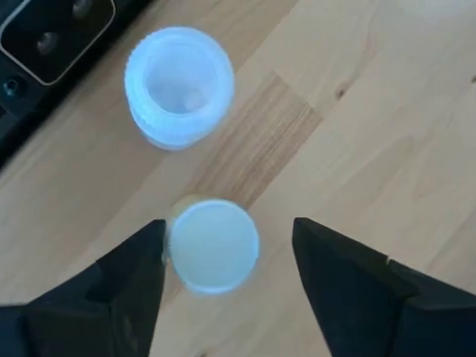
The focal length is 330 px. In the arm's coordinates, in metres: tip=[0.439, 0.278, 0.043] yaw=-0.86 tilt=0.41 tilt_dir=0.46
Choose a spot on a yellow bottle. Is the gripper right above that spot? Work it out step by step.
Yellow bottle: pixel (214, 246)
Spot straight below the gripper: (233, 236)
Offset right in the picture ≈ -0.009 m
Offset up in the picture ≈ 0.000 m
Picture right, in the arm's axes = (cos(yaw), sin(yaw)) = (cos(-0.86), sin(-0.86)) = (0.652, -0.758)
Picture up, in the arm's axes = (-sin(yaw), cos(yaw)) = (0.758, 0.652)
Move = offset right × picture right + offset up × picture up = -0.009 × (0.652, -0.758) + 0.000 × (0.758, 0.652) = (-0.006, 0.007) m
Target = tip + move = (0.439, 0.278) + (-0.006, 0.007) = (0.433, 0.285) m
Distance to move = √((-0.006)² + 0.007²) = 0.009 m
Lined up (within 0.02 m)? 0.009 < 0.02, so yes
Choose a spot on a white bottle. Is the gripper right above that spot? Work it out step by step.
White bottle: pixel (178, 85)
Spot straight below the gripper: (233, 236)
Offset right in the picture ≈ -0.019 m
Offset up in the picture ≈ 0.044 m
Picture right, in the arm's axes = (cos(yaw), sin(yaw)) = (cos(-0.86), sin(-0.86)) = (0.652, -0.758)
Picture up, in the arm's axes = (-sin(yaw), cos(yaw)) = (0.758, 0.652)
Move = offset right × picture right + offset up × picture up = -0.019 × (0.652, -0.758) + 0.044 × (0.758, 0.652) = (0.021, 0.043) m
Target = tip + move = (0.439, 0.278) + (0.021, 0.043) = (0.460, 0.321) m
Distance to move = √(0.021² + 0.043²) = 0.048 m
Lined up (within 0.02 m)? 0.048 ≥ 0.02, so no
